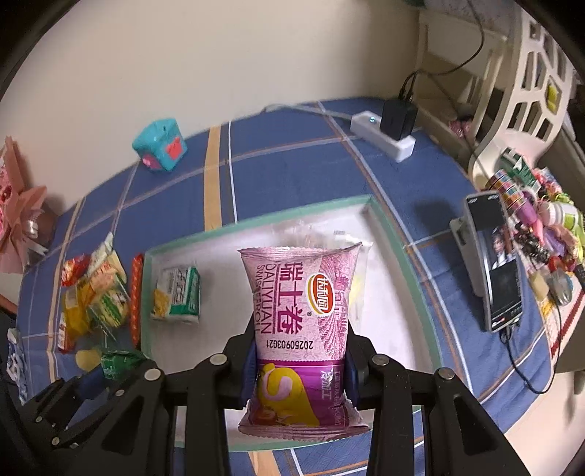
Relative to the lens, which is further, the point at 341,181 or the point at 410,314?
the point at 341,181

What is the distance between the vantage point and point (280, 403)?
77mm

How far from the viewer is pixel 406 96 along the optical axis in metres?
0.240

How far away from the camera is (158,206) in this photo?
314 mm

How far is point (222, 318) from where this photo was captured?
0.226 m

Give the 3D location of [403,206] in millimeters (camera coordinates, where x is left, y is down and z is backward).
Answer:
(-144, -69, -272)

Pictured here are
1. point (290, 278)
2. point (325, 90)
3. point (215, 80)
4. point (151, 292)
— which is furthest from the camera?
point (325, 90)

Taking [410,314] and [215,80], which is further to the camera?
[215,80]

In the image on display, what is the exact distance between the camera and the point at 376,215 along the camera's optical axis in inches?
9.67

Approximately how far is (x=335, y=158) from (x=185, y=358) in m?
0.340

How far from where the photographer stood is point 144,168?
380mm

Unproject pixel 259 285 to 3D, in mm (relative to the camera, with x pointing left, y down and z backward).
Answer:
(16, 12, -100)

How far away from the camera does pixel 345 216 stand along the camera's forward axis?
26.6 cm

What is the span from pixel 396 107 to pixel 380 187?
128 mm

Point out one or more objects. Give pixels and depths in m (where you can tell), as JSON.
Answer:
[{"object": "phone", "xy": [491, 259]}, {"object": "tray", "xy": [399, 250], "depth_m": 0.219}, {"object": "pink Swiss-roll packet", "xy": [298, 311], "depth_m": 0.090}, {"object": "power strip", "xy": [381, 137], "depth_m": 0.308}]

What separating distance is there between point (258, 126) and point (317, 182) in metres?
0.203

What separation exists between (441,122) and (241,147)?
437 millimetres

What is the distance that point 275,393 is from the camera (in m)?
0.079
